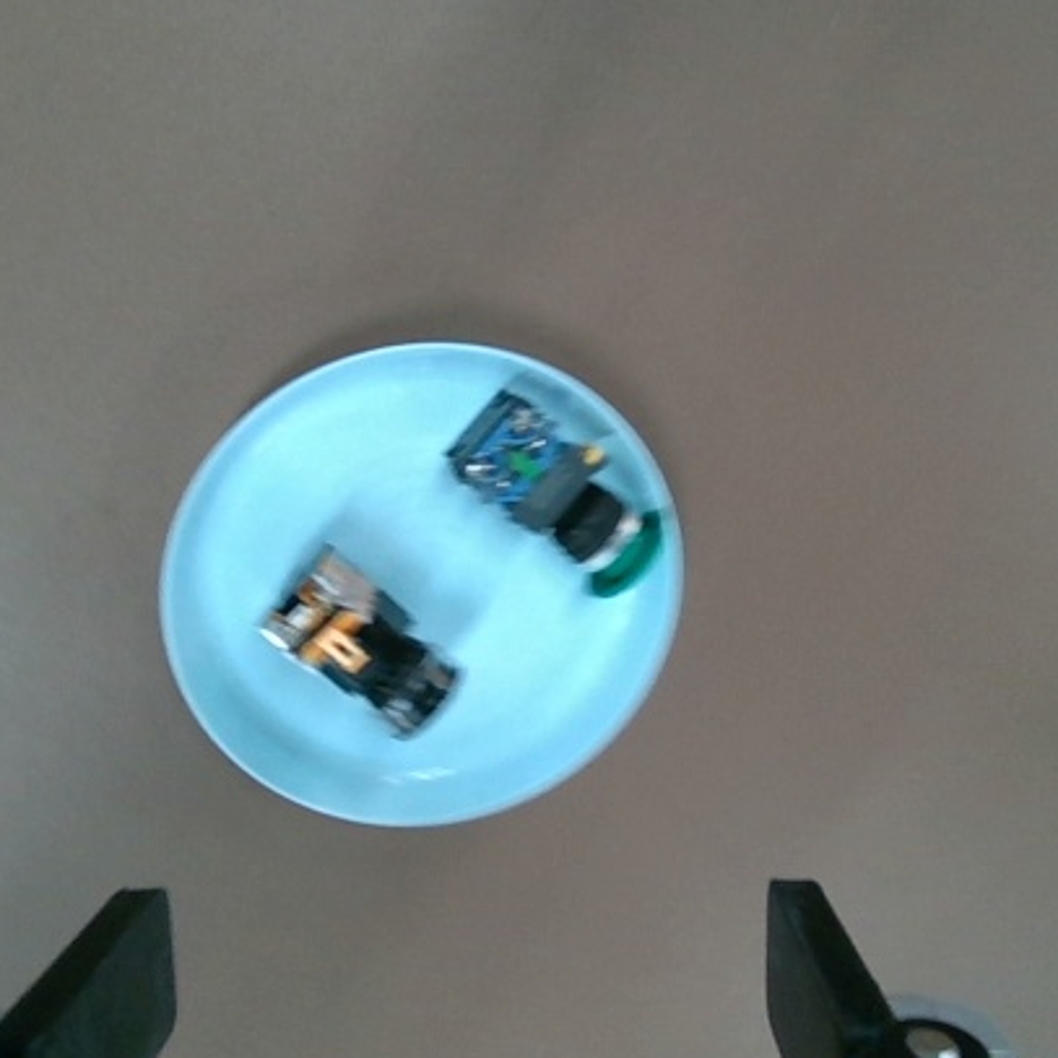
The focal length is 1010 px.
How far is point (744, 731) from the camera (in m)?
0.43
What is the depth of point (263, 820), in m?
0.39
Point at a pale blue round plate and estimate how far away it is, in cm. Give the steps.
Location: (336, 461)
Endpoints: (162, 584), (679, 584)
Span in the image = 679 - 162 = 517 px
Real span ≈ 18.5 cm
Depth = focal length * real span / span in the image = 1010 * 18.5 / 517 = 36.1 cm
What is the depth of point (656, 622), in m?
0.39
